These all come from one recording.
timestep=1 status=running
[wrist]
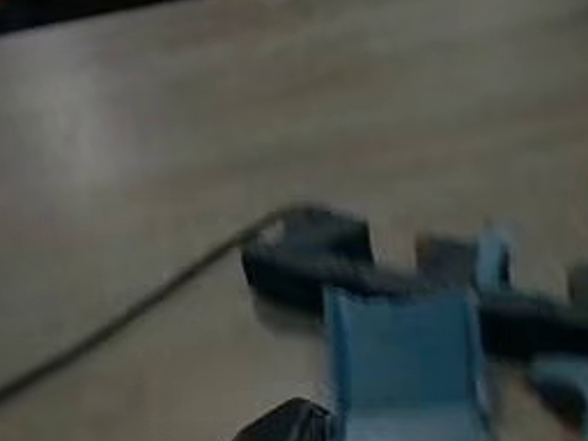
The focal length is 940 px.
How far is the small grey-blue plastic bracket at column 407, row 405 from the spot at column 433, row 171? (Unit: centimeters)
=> 14.5 centimetres.
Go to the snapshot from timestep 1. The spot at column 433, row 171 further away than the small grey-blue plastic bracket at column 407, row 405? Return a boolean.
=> True
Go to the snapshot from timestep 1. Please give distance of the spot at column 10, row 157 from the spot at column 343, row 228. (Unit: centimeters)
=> 21.1 centimetres.
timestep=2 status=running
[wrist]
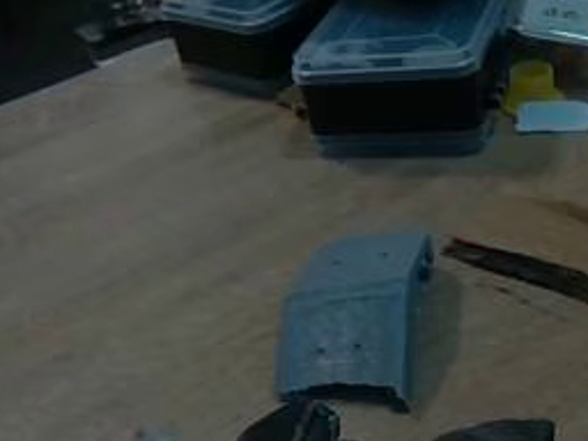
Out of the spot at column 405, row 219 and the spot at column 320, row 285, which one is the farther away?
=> The spot at column 405, row 219.
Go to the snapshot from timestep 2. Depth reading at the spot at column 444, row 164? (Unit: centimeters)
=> 42.4 centimetres.
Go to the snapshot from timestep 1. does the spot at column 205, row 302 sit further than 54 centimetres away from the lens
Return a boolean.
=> False
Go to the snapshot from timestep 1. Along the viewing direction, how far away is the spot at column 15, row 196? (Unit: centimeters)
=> 44.0 centimetres.
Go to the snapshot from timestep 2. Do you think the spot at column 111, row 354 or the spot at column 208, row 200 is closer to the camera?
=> The spot at column 111, row 354.
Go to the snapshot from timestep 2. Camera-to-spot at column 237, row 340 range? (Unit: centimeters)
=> 34.4 centimetres.
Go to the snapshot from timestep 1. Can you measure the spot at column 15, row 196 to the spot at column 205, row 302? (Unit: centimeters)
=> 13.7 centimetres.
